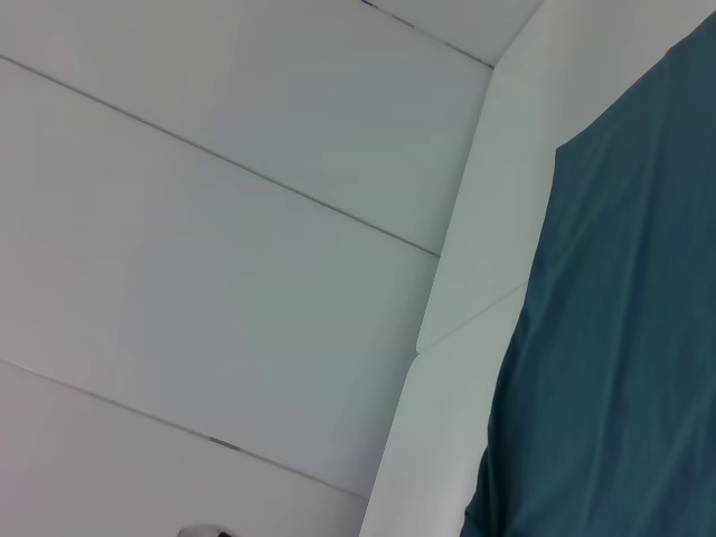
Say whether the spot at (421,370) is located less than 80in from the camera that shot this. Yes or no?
yes

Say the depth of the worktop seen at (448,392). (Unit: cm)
That's 79.7cm.

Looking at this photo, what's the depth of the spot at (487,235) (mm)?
Its depth is about 905mm.

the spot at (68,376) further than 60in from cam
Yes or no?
no

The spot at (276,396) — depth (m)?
The depth is 0.990m.

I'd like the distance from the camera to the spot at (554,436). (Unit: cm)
Around 52.5cm.

